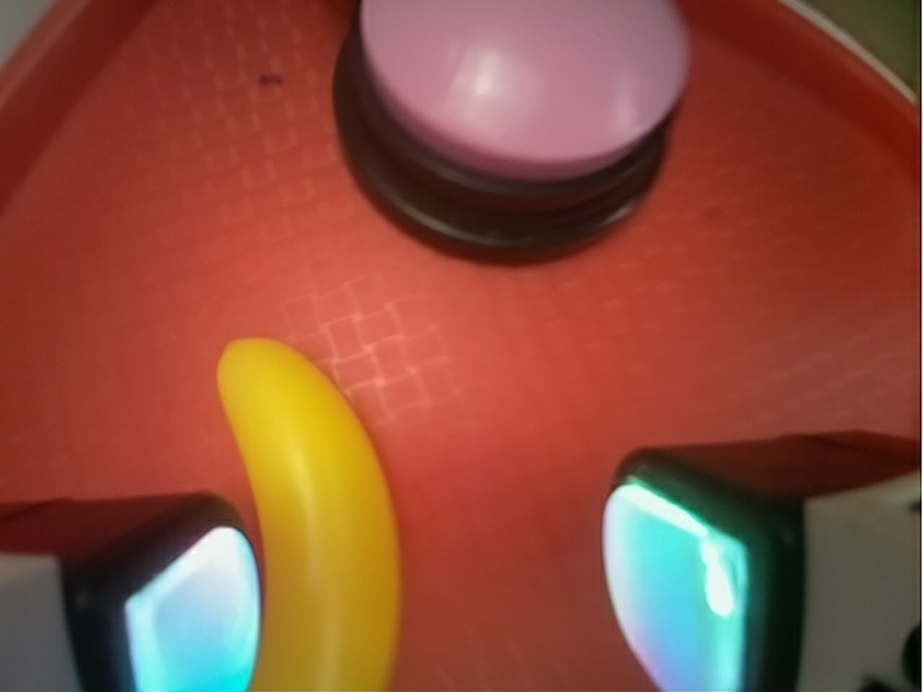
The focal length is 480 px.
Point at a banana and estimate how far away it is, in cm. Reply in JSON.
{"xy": [328, 526], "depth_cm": 8.8}
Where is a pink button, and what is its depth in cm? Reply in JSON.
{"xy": [524, 90], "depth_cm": 9.1}
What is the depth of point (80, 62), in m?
0.117
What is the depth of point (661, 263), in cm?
12.5
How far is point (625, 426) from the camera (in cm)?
11.6
